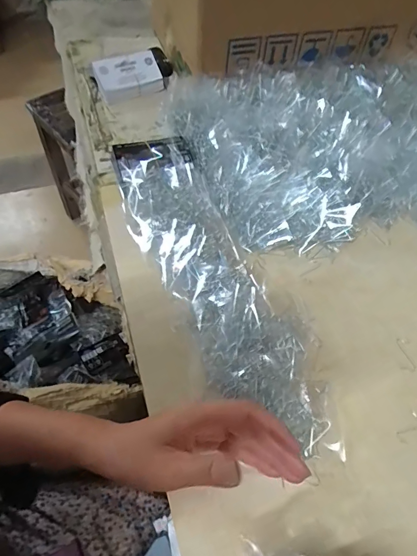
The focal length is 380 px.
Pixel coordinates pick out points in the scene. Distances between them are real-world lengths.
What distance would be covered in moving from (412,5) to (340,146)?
0.926 ft

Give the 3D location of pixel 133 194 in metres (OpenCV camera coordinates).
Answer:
(-0.091, -0.101, 0.459)

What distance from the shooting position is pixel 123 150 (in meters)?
0.484

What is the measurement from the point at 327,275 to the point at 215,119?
25.5 centimetres

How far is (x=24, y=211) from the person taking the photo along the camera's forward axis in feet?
4.494

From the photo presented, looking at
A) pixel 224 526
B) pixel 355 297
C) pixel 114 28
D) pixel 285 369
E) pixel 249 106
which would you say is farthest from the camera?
pixel 114 28

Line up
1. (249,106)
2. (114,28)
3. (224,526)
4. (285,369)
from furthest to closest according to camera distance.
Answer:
1. (114,28)
2. (249,106)
3. (285,369)
4. (224,526)

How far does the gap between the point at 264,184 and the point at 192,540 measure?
36.9 centimetres

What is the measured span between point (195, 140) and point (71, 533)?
485 millimetres

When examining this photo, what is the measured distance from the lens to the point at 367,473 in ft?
1.056

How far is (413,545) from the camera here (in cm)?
29.8

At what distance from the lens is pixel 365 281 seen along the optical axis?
440 millimetres

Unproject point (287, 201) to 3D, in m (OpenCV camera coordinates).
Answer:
(0.095, -0.092, 0.456)

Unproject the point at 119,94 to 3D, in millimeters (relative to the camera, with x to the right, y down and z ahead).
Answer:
(-139, -286, 592)

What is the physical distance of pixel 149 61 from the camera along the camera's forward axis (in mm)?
604

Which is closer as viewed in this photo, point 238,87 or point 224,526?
point 224,526

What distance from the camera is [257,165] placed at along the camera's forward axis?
1.566 ft

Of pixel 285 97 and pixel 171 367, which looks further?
pixel 285 97

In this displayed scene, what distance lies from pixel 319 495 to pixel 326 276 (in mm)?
227

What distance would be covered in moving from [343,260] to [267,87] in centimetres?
27.9

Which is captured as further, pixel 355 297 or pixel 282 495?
pixel 355 297

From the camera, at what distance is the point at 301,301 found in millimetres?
412

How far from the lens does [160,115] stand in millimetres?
568
